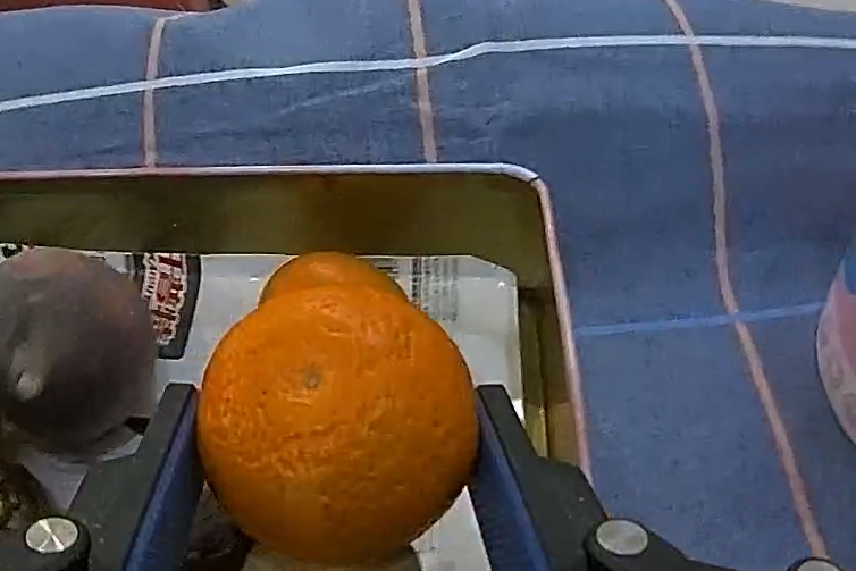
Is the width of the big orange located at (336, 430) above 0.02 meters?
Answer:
Yes.
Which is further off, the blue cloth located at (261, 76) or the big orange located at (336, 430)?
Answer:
The blue cloth.
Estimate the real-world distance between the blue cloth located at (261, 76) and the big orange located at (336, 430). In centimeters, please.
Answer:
14.9 centimeters.
